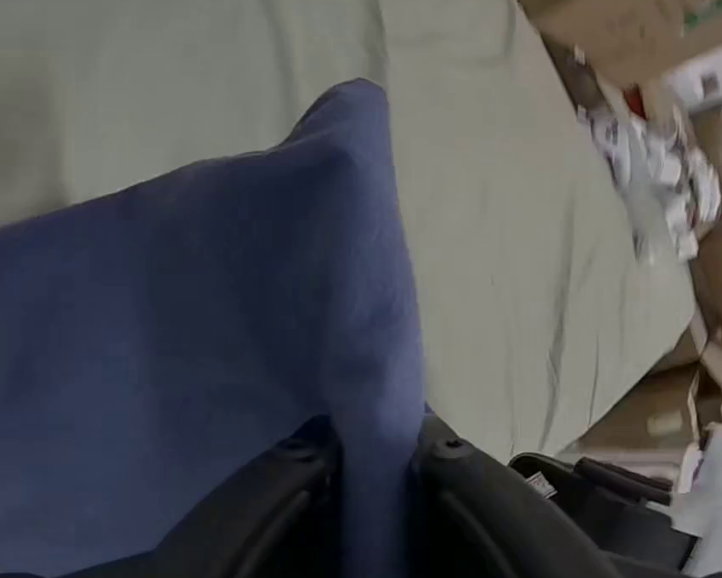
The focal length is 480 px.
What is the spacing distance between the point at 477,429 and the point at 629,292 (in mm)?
490

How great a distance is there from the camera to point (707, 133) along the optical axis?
53.43 inches

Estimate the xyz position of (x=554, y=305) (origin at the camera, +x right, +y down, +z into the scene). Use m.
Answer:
(0.218, 0.023, 0.520)

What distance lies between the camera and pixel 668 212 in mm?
736

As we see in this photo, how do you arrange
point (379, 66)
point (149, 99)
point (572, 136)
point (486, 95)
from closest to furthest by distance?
point (149, 99), point (379, 66), point (486, 95), point (572, 136)

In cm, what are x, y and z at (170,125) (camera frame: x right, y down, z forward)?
(-11.4, -9.4, 26.1)

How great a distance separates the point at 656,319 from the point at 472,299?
58.2 centimetres

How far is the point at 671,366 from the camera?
1.382 meters

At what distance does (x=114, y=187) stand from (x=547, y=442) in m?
0.439

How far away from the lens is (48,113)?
212mm

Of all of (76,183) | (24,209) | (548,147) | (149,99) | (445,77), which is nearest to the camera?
(24,209)

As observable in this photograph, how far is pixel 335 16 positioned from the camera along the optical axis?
0.380 meters

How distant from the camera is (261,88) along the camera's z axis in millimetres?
310

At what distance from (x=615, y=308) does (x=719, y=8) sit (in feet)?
2.168

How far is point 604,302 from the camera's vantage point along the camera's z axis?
62.5cm

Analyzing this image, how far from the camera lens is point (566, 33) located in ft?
2.443

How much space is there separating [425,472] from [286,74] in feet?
1.038

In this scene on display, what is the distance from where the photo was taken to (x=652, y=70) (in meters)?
0.924

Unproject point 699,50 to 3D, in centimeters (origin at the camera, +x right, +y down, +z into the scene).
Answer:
(78.7, -52.5, 83.8)

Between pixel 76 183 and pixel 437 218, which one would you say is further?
pixel 437 218

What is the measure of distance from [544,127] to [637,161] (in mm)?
268

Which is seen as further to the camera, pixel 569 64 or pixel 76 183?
pixel 569 64
